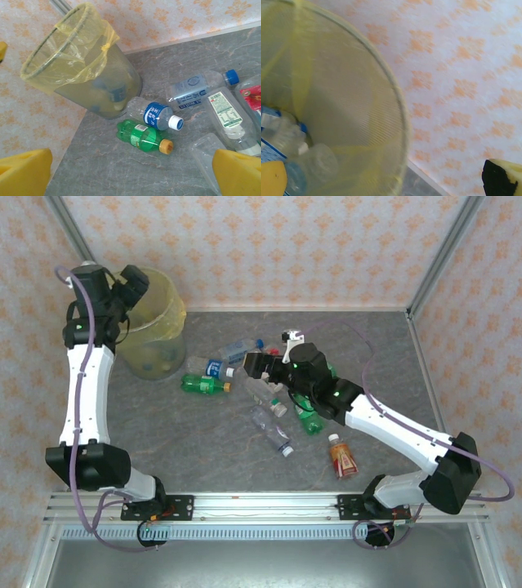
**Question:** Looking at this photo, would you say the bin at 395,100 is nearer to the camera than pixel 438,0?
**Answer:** yes

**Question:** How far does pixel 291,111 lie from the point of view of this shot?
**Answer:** around 40.4 cm

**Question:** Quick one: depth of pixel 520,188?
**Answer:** around 7.1 cm

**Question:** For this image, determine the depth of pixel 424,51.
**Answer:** around 42.0 cm

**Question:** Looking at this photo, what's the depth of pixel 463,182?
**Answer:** around 66.4 cm

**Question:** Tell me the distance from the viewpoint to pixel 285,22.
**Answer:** around 23.9 cm

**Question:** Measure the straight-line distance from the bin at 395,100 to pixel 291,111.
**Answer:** around 24.4 cm

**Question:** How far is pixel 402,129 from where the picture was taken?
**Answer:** around 26.5 cm

